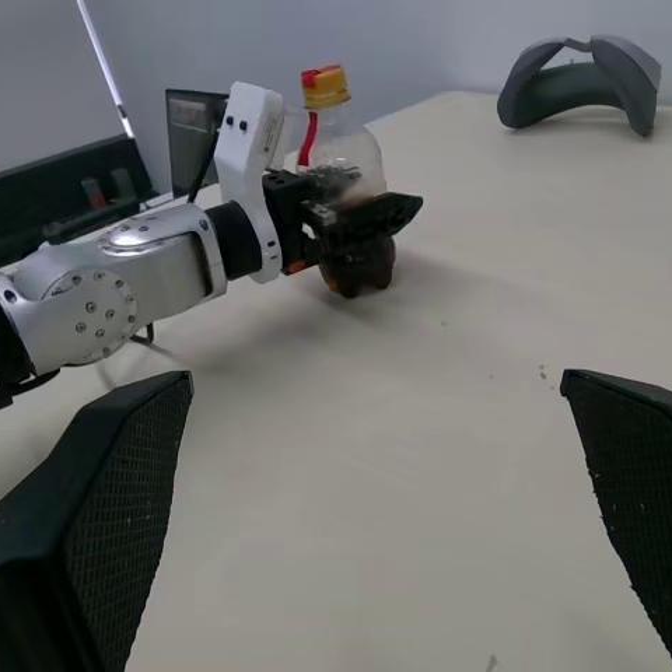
* **the bottle near (339, 154) depth value:** 35.8cm.
* **the yellow cap depth value:** 34.4cm.
* **gripper opening for the yellow cap:** 2.8cm.
